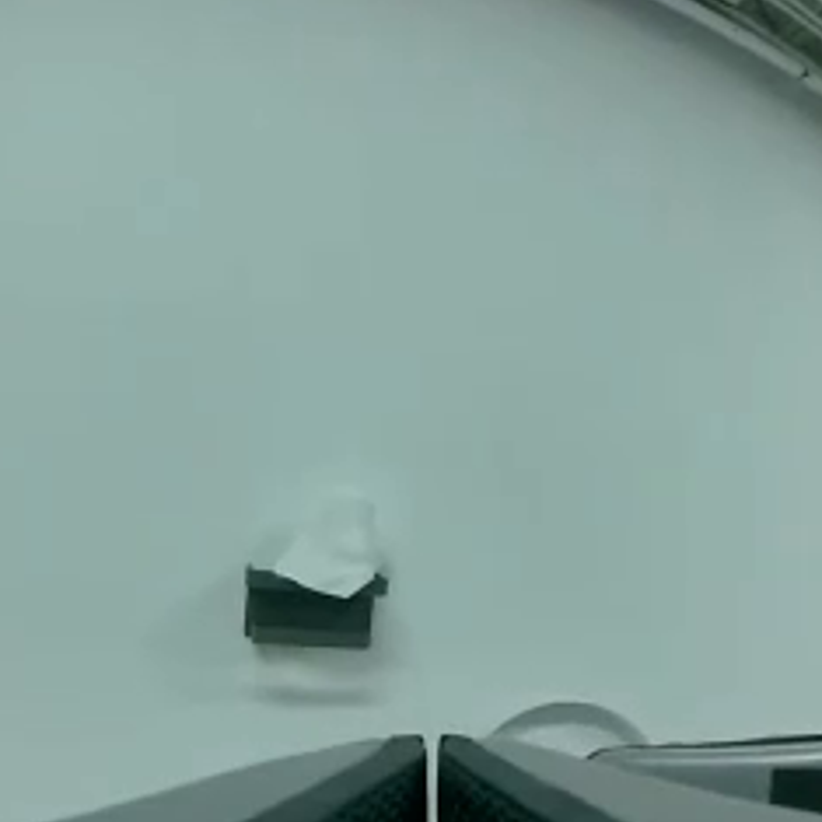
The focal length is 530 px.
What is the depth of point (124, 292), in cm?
65.7
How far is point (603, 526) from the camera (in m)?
0.832
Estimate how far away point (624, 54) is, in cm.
99.5
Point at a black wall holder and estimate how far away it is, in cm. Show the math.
Position in the image: (288, 613)
Edges: (245, 606), (370, 611)
Size in pixels = sqrt((370 - 245)^2 + (611 - 606)^2) = 125 px
Real size: about 16.8 cm
Depth = focal length * real size / size in pixels = 530 * 16.8 / 125 = 71.2 cm
